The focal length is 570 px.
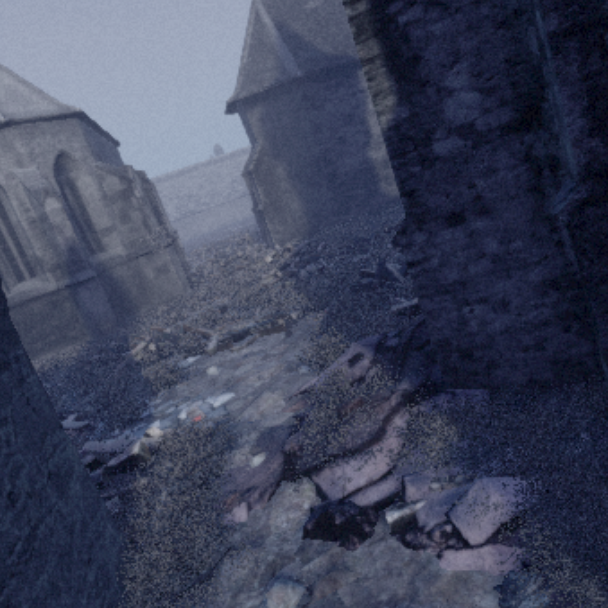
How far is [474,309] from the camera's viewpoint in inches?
223

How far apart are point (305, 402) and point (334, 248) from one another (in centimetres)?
1097

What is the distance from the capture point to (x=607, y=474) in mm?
3978

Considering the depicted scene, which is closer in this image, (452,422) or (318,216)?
(452,422)

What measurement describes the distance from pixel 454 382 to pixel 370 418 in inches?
38.8

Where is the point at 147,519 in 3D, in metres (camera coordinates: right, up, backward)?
(-1.58, -2.22, -6.56)

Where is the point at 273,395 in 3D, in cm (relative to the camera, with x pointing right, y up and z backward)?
(-41, -138, -923)

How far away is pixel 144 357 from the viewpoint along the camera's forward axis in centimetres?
1428

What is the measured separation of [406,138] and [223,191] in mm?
73319

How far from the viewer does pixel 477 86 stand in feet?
16.0

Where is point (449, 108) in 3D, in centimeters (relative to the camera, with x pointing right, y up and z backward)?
(136, 182, -504)

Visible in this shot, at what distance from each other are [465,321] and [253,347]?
7398 millimetres

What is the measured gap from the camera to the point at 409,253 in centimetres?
576

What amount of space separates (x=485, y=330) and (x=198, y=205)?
239ft

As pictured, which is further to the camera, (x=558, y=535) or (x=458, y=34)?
(x=458, y=34)

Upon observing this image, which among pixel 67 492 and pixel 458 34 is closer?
pixel 458 34

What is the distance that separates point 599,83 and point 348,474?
166 inches

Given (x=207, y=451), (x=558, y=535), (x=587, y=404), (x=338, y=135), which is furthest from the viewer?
(x=338, y=135)

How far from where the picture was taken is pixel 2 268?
1953 centimetres

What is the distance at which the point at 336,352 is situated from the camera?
949cm

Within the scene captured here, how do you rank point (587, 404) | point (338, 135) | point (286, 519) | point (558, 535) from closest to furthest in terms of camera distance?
point (558, 535) < point (587, 404) < point (286, 519) < point (338, 135)

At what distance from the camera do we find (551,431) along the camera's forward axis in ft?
15.4

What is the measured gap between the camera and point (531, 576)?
387cm
